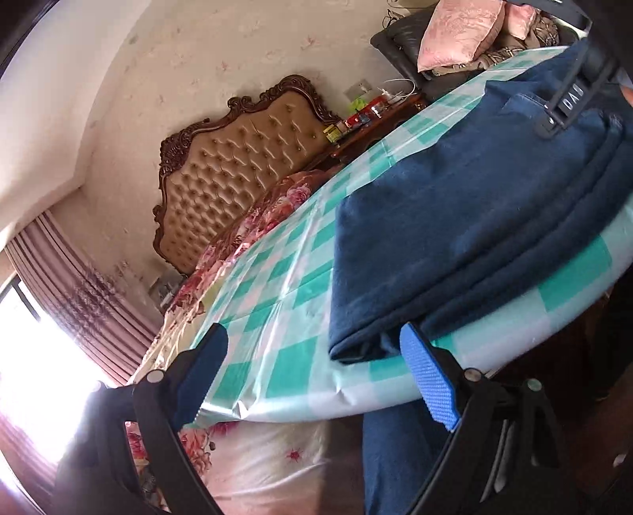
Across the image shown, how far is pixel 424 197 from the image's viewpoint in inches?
7.51

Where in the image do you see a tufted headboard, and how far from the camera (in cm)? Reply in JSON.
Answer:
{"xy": [237, 170], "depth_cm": 164.3}

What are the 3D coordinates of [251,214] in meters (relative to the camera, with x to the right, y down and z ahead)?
(-0.407, -0.300, 1.496)

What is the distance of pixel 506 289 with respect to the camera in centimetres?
10.5

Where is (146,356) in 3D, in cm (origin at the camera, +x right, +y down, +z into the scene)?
(-103.2, 58.1, 114.4)

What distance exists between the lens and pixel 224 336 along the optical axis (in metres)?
0.103

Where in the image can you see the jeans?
(454, 229)

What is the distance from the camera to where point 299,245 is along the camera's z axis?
17.62 inches

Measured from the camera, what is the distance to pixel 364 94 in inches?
50.26

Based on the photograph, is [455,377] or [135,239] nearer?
[455,377]

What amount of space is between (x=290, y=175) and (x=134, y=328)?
7.259 ft

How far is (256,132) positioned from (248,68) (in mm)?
504

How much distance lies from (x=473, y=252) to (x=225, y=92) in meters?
1.868

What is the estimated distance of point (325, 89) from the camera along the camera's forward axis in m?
1.299

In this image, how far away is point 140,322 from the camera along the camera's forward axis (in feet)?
6.757

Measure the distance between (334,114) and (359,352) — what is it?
1.605 metres

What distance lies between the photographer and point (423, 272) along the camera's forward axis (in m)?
0.135

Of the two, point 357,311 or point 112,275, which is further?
point 112,275
